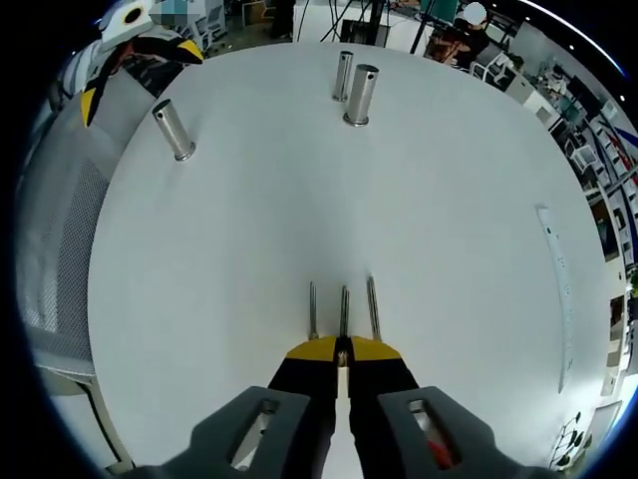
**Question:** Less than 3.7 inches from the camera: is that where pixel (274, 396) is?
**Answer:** Yes.

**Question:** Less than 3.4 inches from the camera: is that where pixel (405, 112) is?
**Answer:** No.

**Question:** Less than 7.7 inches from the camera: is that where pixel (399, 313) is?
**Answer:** Yes.

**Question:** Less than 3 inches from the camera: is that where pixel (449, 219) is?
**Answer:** No.

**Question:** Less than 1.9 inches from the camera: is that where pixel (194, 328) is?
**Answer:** No.

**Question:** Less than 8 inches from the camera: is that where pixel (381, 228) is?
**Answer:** Yes.

